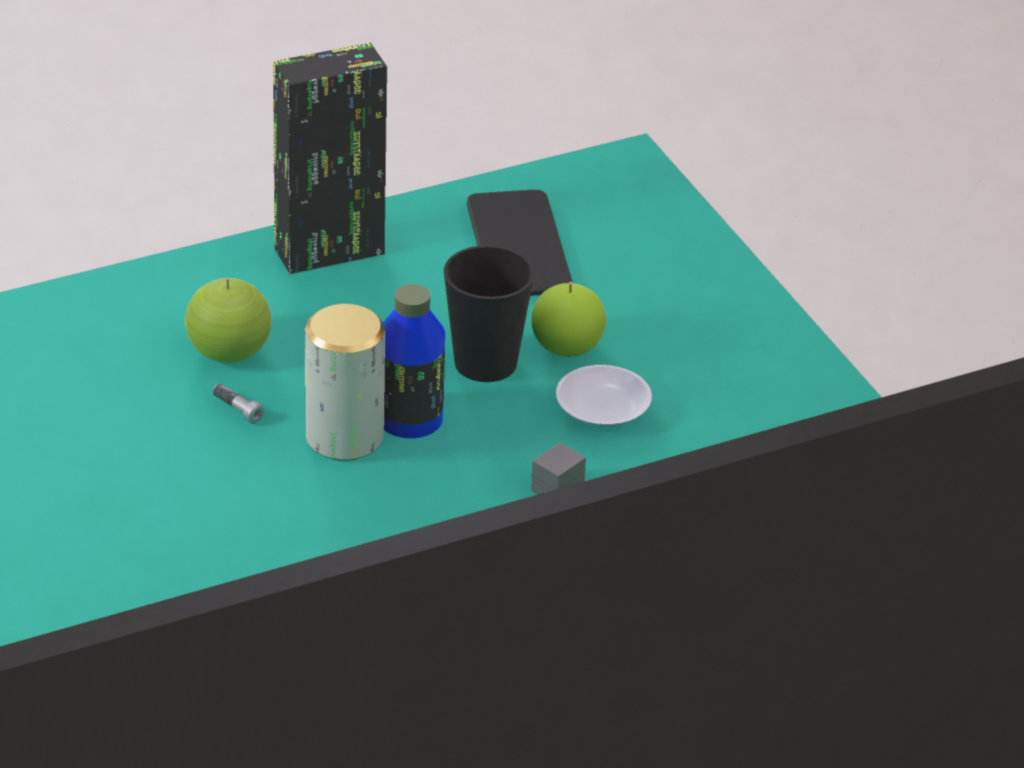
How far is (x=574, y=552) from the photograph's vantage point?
7.334 feet

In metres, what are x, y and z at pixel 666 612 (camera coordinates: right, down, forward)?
(0.097, 0.143, 2.305)

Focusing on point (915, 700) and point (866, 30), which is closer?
point (915, 700)

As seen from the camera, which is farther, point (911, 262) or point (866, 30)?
point (866, 30)

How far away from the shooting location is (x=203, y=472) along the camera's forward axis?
10.131 feet

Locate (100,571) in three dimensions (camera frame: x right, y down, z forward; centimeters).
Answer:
(-33.4, 15.2, 298.3)

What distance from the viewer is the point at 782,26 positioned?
5.244 metres

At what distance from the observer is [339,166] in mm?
3262

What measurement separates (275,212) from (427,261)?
0.477 ft

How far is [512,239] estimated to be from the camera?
3.354 metres

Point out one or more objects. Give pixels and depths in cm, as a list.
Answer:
- bottle [413,365]: 308.5 cm
- bolt [240,403]: 314.1 cm

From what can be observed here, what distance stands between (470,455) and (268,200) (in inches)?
70.59

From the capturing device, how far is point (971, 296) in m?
4.743

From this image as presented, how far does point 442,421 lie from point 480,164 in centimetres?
182.3

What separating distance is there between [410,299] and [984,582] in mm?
781

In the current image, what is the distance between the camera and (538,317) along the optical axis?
3204 millimetres

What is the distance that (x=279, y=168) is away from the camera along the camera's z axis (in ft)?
10.730

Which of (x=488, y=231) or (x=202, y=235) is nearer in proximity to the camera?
(x=488, y=231)
